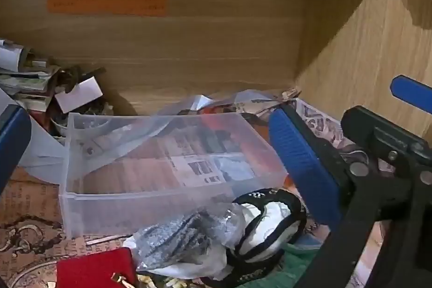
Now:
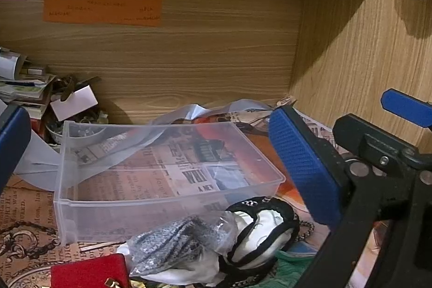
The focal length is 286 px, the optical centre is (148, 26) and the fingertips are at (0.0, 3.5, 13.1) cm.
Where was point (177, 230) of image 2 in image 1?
[185, 223]
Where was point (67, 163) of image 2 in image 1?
[72, 155]
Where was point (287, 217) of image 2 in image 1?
[294, 209]
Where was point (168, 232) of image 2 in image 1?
[175, 225]
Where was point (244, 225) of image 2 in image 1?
[251, 217]
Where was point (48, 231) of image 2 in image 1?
[53, 224]
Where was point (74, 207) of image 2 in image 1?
[79, 200]
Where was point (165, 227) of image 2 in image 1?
[172, 220]
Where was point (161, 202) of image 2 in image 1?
[167, 194]
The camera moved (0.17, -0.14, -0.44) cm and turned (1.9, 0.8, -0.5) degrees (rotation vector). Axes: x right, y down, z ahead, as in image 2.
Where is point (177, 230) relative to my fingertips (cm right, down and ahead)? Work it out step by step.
Match in image 1: (185, 223)
Lens distortion: too large to triangulate
Depth: about 19.5 cm
Right of the camera: about 2.5 cm
Down from the camera: about 17.2 cm
From the fingertips = (right, down, depth) - fingertips = (2.5, 17.2, 19.5) - (0.0, 3.5, 13.1) = (2.5, 13.7, 6.4) cm
Would closing now pinch that exact spot? no
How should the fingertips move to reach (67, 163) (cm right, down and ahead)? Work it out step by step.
Match in image 1: (72, 155)
Lens distortion: too large to triangulate
Depth: about 30.0 cm
Right of the camera: about -9.6 cm
Down from the camera: about 16.2 cm
From the fingertips = (right, down, depth) - fingertips = (-9.6, 16.2, 30.0) - (0.0, 3.5, 13.1) = (-9.6, 12.7, 16.9) cm
Would closing now pinch that exact spot? no
